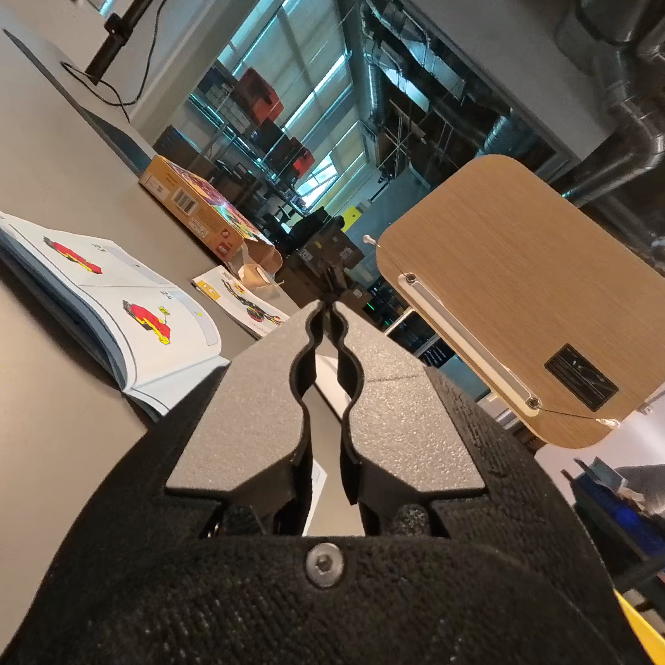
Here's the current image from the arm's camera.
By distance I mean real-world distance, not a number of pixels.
Euclidean pixel (90,112)–pixel (601,402) - 788 mm.
point-to-point distance pixel (48,321)–pixel (495,233) - 451 mm.
pixel (557,37) distance to camera - 2251 mm.
